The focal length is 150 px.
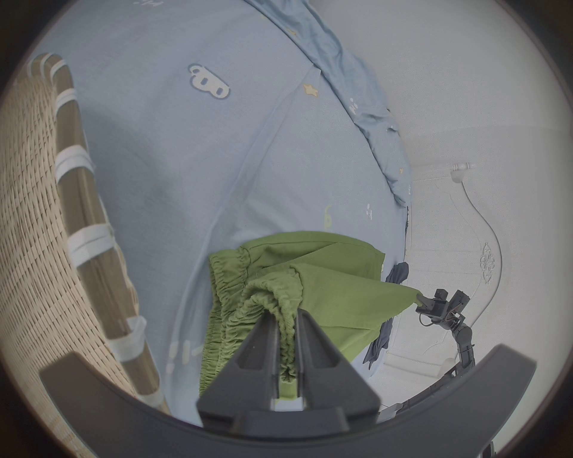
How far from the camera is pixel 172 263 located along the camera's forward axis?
3.79 inches

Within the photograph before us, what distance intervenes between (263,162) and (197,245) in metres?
0.105

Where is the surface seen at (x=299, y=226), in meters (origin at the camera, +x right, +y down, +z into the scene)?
(0.017, -0.004, 0.191)

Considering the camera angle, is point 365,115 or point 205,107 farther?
point 365,115

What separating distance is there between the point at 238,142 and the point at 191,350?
0.194 meters

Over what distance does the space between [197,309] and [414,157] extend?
169.8cm

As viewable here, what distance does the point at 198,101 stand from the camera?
0.345 feet

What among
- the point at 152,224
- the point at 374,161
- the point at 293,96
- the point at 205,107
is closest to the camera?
the point at 152,224

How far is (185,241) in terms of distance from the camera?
104 millimetres

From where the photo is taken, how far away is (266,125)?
157 mm

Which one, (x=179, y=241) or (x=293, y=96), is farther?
(x=293, y=96)

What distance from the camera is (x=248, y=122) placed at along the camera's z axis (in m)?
0.141

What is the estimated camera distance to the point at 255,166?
0.484 ft

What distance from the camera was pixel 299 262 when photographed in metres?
0.167

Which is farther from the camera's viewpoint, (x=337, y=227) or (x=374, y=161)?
(x=374, y=161)

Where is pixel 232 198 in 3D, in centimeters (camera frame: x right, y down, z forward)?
(-4.7, -2.8, 13.2)

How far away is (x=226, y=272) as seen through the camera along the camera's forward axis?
0.113 metres

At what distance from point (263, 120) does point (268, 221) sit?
11.7 centimetres

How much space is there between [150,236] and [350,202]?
310 mm

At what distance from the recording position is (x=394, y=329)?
715 mm

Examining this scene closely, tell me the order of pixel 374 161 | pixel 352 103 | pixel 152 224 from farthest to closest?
pixel 374 161, pixel 352 103, pixel 152 224

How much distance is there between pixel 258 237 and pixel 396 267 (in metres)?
0.716

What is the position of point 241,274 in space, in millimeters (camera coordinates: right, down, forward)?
(-35, 36, 118)
